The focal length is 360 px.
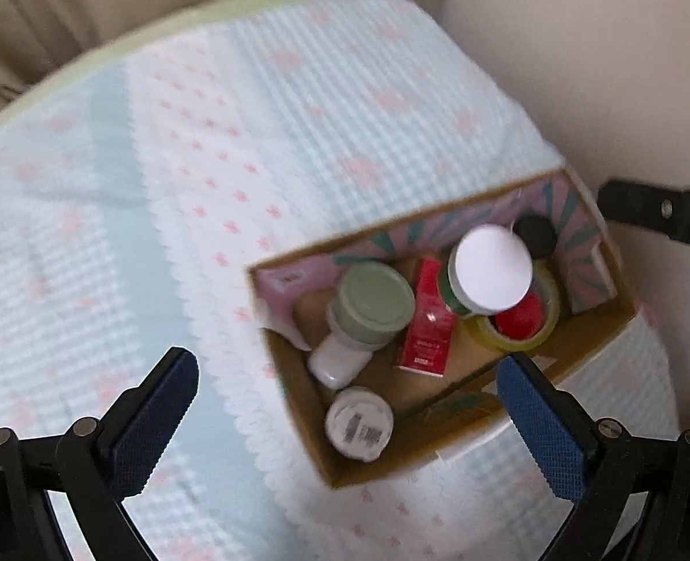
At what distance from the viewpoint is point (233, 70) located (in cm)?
39.8

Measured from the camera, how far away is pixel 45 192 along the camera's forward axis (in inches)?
13.21

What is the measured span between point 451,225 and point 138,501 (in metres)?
0.41

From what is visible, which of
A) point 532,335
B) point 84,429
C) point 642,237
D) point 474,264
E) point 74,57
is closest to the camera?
point 84,429

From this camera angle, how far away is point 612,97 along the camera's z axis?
1.225 feet

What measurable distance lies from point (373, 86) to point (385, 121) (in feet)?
0.20

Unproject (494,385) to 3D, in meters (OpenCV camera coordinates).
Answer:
(0.126, 0.090, 0.273)

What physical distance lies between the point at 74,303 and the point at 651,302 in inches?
32.47

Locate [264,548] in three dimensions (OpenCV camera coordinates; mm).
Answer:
(-78, 260, 265)

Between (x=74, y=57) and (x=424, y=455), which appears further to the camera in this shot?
(x=74, y=57)

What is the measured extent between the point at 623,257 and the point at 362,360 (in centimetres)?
50.2

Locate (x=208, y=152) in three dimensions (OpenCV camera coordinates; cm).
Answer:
(-15.7, -14.4, 36.6)

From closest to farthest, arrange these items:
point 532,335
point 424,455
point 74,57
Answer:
1. point 424,455
2. point 532,335
3. point 74,57

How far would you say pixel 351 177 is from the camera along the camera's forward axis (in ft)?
1.21

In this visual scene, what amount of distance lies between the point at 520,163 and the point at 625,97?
0.763 ft

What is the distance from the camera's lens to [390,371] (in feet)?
1.04

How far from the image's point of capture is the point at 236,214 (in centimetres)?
35.1

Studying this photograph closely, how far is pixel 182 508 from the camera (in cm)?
27.0

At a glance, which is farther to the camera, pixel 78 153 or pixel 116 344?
pixel 78 153

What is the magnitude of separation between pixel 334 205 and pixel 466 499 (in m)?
0.33

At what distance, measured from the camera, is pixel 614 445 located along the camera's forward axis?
0.06 meters

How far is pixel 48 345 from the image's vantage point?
0.967 feet

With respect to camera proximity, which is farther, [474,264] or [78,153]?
[78,153]
